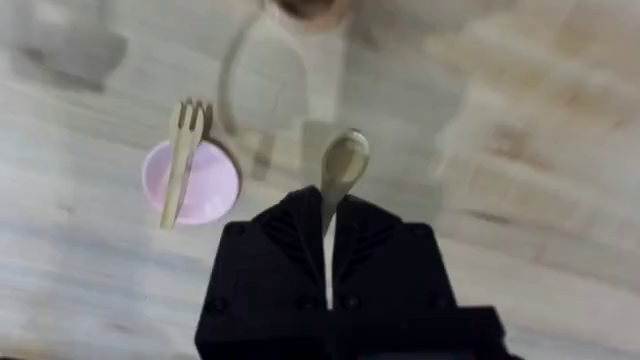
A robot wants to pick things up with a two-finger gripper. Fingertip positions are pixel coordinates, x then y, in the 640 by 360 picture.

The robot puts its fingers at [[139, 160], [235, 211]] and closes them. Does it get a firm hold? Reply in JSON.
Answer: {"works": true}

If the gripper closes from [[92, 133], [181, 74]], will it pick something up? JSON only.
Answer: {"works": false, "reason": "misses"}

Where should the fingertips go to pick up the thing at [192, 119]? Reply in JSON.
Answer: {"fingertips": [[139, 186], [234, 150]]}

